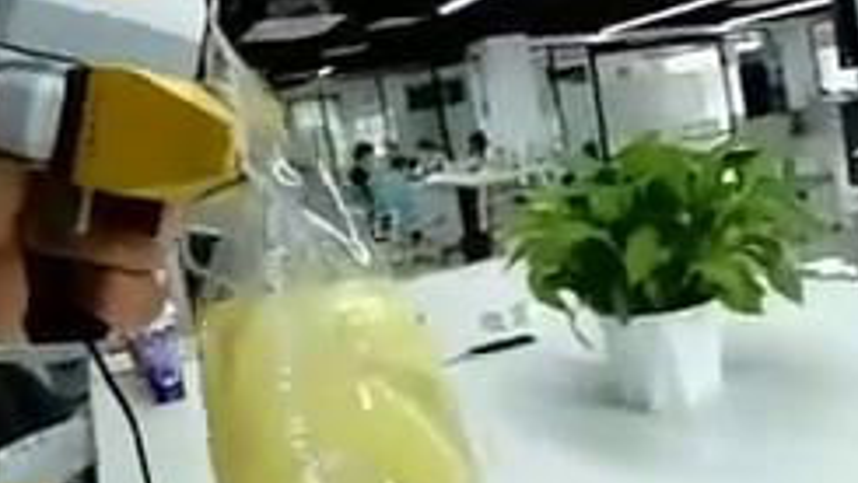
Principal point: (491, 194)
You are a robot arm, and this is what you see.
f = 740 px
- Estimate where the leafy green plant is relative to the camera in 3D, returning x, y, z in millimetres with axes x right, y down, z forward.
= (194, 61, 784)
